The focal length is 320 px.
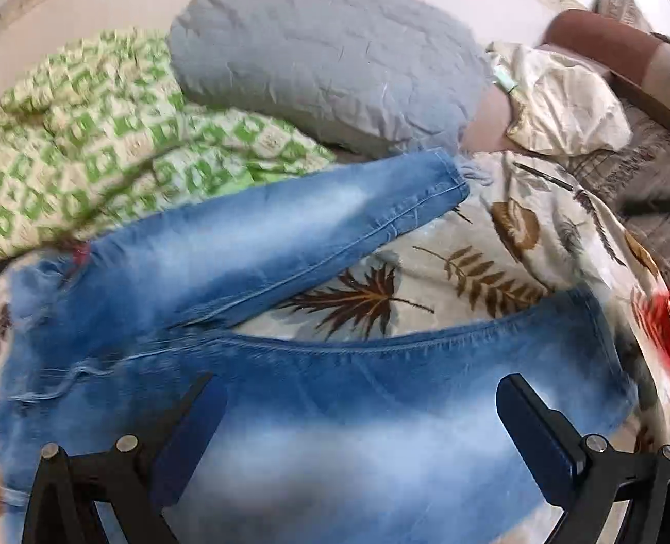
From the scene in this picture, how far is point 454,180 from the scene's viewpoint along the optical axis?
39.3 cm

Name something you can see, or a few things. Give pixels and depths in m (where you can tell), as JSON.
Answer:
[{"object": "green checked quilt", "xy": [84, 136]}, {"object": "leaf-print blanket", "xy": [465, 260], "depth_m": 0.350}, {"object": "pants", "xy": [279, 394], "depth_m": 0.198}, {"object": "grey pillow", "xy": [321, 49], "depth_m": 0.391}]

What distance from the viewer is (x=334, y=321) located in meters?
0.274

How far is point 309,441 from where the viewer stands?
0.180m

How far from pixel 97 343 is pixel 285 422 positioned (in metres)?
0.181

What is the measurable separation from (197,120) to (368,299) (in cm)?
36.3

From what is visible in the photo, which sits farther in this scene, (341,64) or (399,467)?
(341,64)

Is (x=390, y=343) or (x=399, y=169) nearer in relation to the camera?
(x=390, y=343)

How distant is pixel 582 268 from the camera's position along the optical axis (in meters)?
0.313

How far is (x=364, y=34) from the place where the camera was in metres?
0.404

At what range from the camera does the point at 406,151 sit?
0.444m

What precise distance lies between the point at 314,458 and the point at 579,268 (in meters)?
0.373

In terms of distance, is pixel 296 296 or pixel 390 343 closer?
pixel 390 343

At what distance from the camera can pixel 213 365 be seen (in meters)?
0.202

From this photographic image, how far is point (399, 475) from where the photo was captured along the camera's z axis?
16.7 centimetres

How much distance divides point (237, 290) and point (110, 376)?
13.1 cm

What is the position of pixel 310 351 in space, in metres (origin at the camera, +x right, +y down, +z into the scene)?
(-0.018, 0.056, 0.221)

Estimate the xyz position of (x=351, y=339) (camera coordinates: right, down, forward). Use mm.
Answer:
(14, 56, 261)
